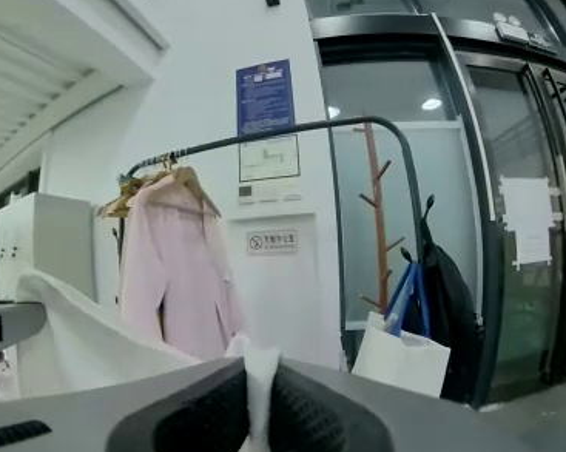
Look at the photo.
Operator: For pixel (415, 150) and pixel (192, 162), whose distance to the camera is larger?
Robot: pixel (415, 150)
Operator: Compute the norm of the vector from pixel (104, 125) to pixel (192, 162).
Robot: approx. 3.0 ft
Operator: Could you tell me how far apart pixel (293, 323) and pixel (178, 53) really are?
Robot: approx. 5.9 ft
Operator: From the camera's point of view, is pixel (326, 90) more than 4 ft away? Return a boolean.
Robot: true
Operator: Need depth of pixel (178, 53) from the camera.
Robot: approx. 4.2 ft
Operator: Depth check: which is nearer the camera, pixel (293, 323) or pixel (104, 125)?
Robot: pixel (293, 323)
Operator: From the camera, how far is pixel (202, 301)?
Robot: approx. 2.4 ft
